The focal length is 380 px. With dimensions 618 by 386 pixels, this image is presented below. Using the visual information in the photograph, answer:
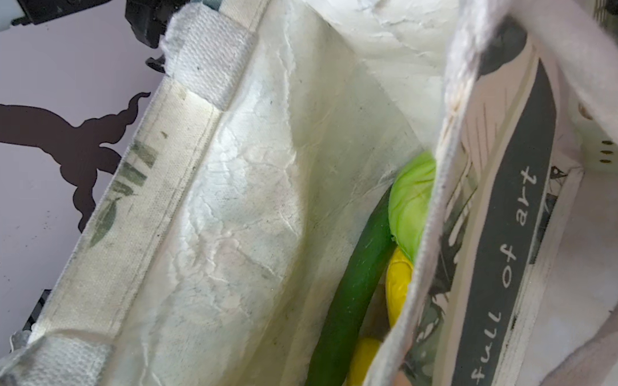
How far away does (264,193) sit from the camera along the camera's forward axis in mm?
224

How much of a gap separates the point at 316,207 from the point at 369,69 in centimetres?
8.8

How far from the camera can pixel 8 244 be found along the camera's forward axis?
0.63 m

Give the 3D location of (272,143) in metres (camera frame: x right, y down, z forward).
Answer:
(-0.018, -0.026, 0.217)

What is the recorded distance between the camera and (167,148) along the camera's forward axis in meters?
0.21

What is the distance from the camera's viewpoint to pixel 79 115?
0.63 m

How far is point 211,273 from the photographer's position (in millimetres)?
220

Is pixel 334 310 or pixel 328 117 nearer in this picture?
pixel 328 117

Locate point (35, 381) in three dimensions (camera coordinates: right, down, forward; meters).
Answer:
(-0.113, 0.075, 0.183)

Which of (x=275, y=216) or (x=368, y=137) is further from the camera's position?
(x=368, y=137)

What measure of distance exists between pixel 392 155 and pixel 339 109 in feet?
0.19

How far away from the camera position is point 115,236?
7.96 inches

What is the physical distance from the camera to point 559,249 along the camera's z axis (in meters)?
0.26

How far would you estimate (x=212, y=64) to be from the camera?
0.651 ft

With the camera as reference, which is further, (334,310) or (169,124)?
(334,310)

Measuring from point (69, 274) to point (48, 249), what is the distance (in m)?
0.55

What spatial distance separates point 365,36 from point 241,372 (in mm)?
193
